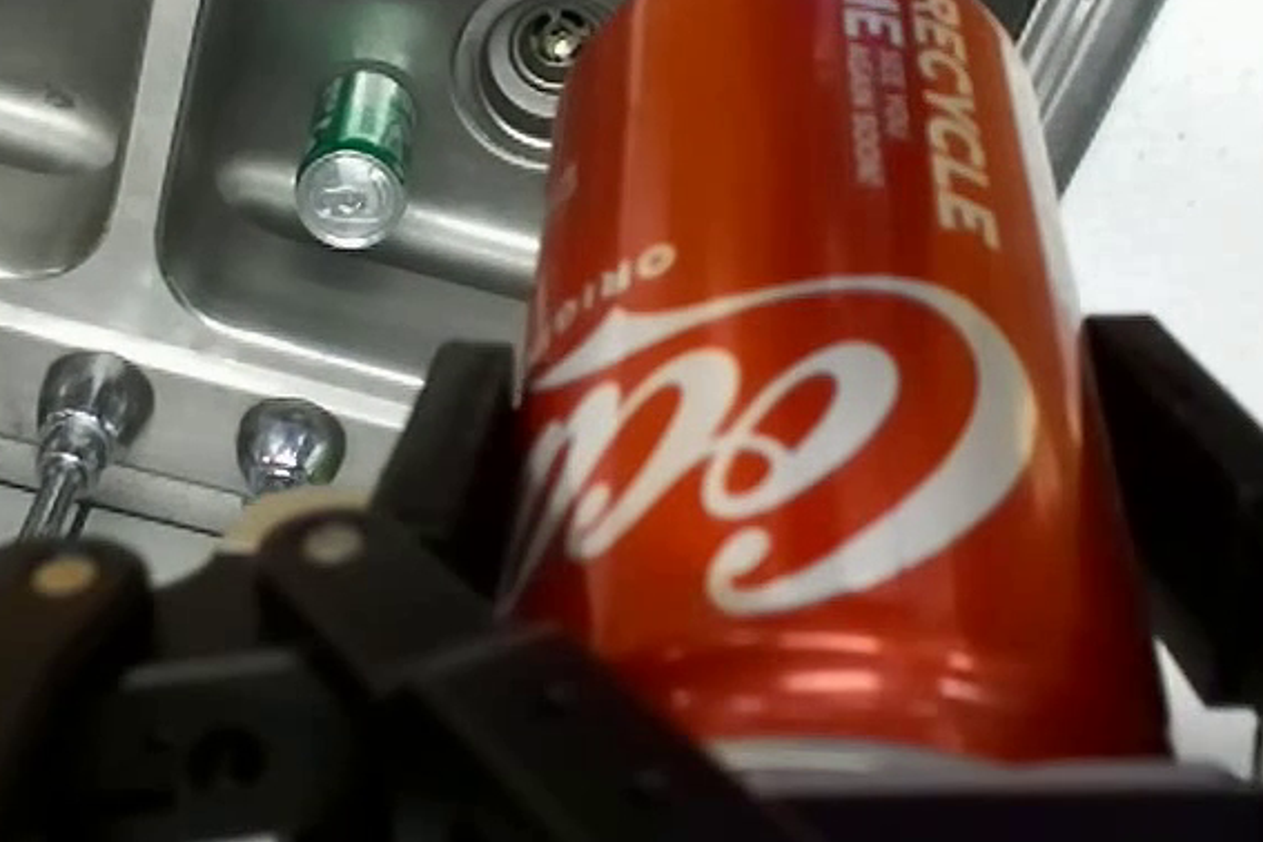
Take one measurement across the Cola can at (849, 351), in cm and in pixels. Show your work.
Physical span ≈ 5.0 cm
Edges: (524, 351), (1077, 351)
Span in the image = 1077 - 524 = 553 px
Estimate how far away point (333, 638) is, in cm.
10.6
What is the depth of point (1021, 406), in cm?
13.6
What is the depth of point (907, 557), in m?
0.124
